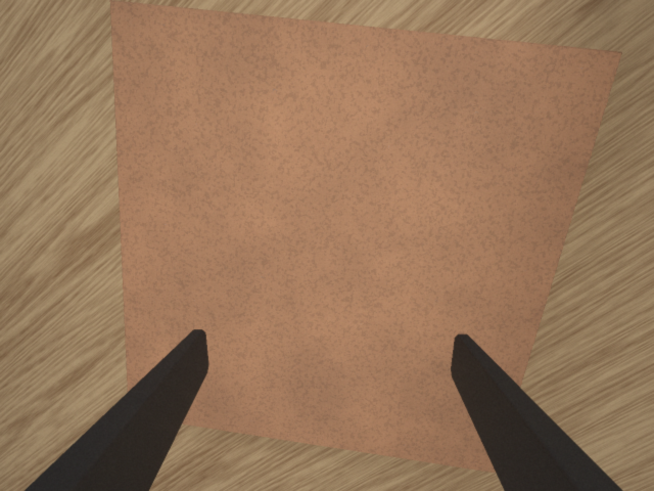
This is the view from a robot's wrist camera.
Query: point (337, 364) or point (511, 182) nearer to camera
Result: point (511, 182)
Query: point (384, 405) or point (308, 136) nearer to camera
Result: point (308, 136)
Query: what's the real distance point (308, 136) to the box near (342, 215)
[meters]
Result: about 0.044 m
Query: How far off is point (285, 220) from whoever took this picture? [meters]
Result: about 0.186 m
